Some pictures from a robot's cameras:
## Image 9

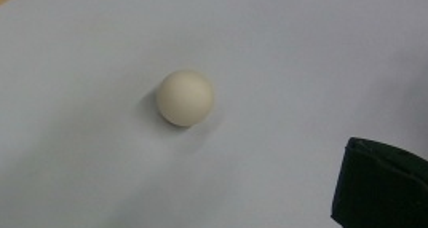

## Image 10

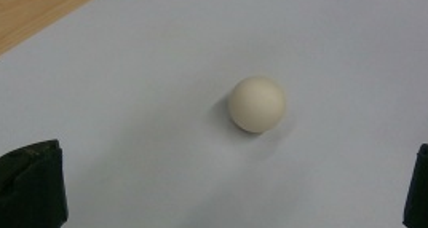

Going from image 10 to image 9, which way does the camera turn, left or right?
right

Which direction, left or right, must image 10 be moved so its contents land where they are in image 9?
left

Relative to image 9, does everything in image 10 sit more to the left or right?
right

